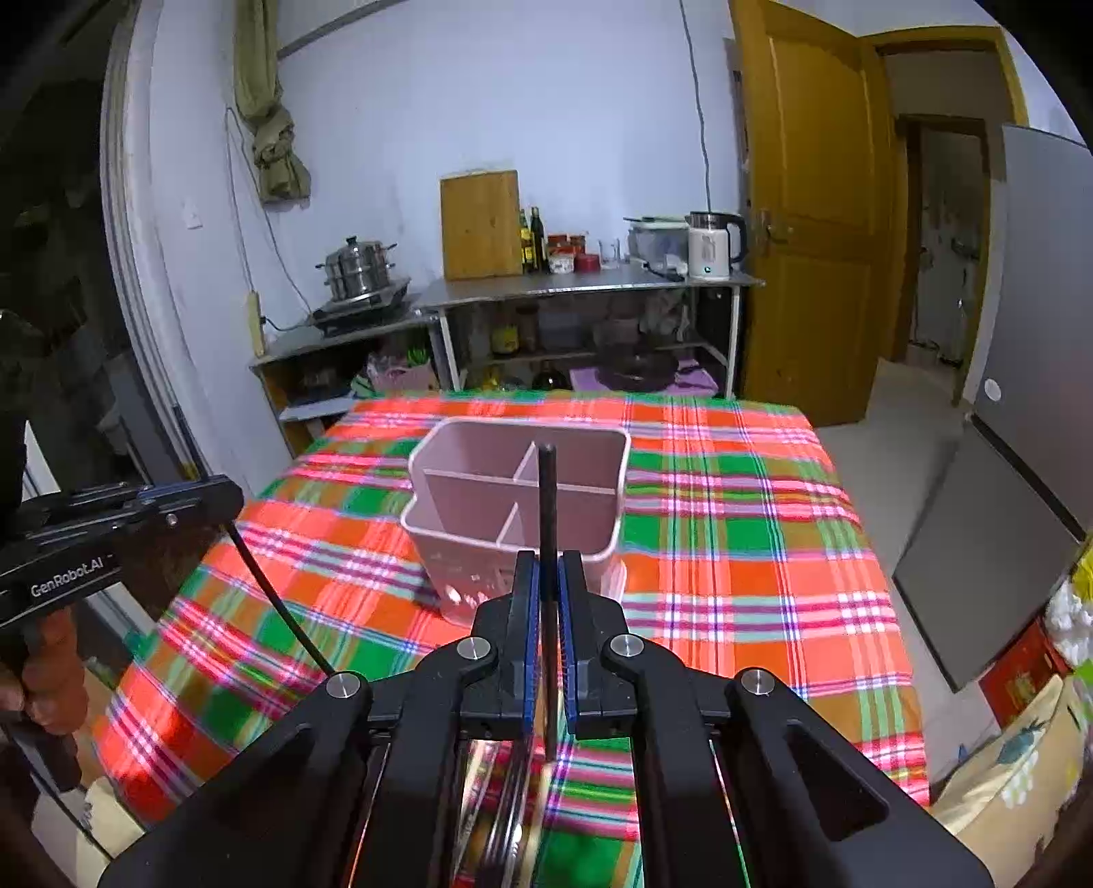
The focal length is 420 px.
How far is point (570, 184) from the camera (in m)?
1.427
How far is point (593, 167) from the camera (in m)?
1.386
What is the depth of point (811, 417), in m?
1.688
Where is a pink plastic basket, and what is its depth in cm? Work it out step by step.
Location: (472, 513)
Endpoints: (399, 519), (619, 527)
Size in the image = sqrt((619 - 399)^2 + (527 - 519)^2) = 220 px
Physical size ≈ 15.3 cm
Distance = focal length * physical size / size in the image = 420 * 15.3 / 220 = 29.2 cm
